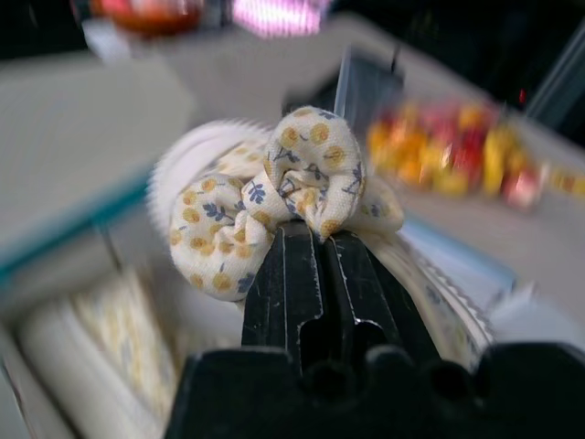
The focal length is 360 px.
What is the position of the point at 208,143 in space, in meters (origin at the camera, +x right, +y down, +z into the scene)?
(-0.030, -0.029, 0.136)

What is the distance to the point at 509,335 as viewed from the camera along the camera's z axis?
0.26 metres

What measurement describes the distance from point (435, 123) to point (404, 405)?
0.38 meters

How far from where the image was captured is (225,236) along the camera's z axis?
108 mm

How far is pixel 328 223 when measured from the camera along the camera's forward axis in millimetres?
88

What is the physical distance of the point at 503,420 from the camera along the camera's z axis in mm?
49

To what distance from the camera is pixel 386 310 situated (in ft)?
0.21

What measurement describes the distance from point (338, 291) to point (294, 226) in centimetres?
3.0

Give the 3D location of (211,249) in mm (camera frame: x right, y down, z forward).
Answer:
(-23, 9, 108)

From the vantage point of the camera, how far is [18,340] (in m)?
0.21

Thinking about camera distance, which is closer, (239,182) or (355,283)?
(355,283)

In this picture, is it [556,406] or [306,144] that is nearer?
[556,406]

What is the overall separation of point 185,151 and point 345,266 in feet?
0.30

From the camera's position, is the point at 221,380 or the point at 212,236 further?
the point at 212,236

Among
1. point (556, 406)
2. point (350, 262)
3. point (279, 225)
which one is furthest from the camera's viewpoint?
point (279, 225)

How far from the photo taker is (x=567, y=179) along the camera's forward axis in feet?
1.43

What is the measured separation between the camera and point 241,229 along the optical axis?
10.6 centimetres

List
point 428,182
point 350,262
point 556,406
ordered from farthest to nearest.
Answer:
point 428,182
point 350,262
point 556,406

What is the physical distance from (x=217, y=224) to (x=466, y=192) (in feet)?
1.19

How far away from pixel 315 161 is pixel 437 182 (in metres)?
0.31

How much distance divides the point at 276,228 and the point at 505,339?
23.5 centimetres

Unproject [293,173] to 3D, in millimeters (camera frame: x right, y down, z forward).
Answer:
(1, -12, 93)

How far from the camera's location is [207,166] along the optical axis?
130 millimetres
